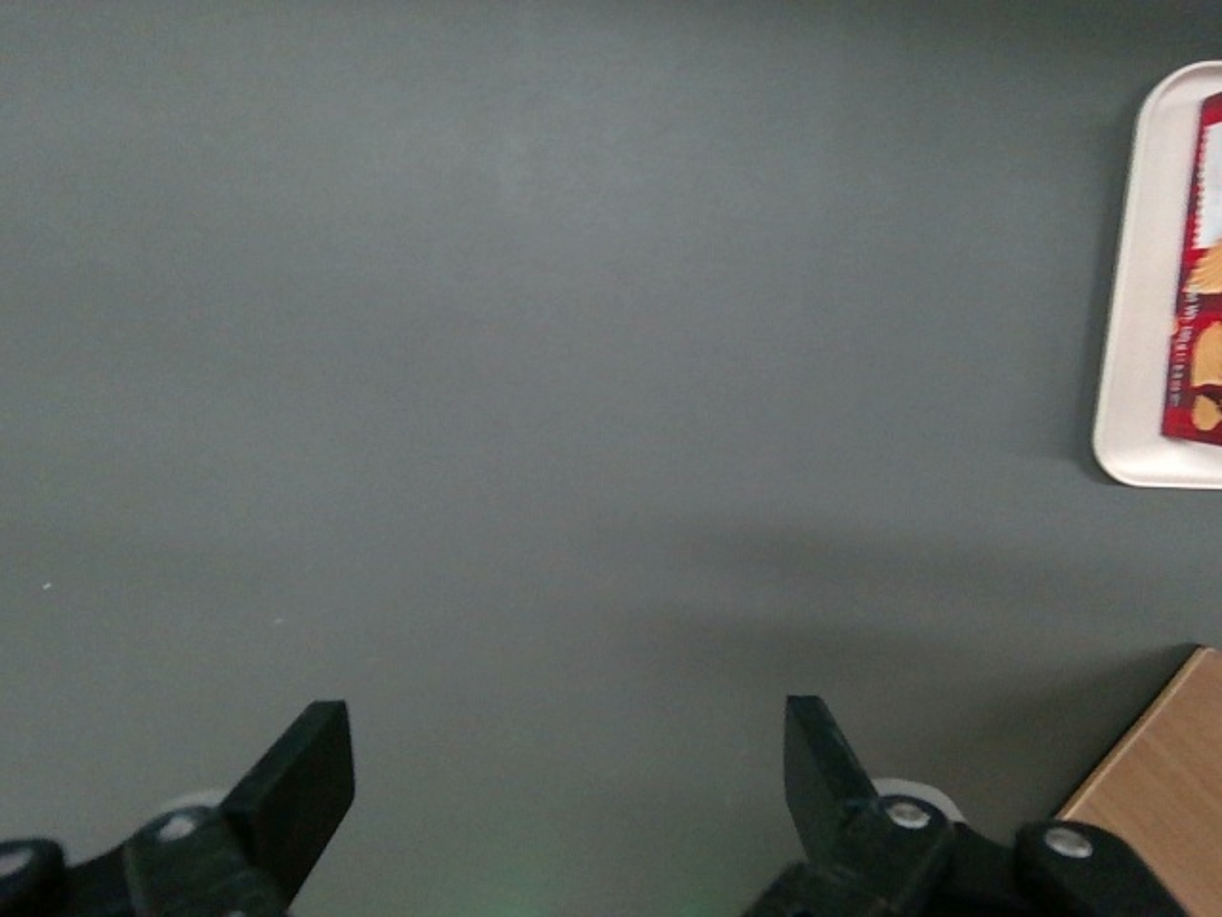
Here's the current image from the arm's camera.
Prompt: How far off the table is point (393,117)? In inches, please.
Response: 0.0

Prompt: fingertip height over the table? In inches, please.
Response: 15.1

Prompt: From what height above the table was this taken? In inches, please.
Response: 20.9

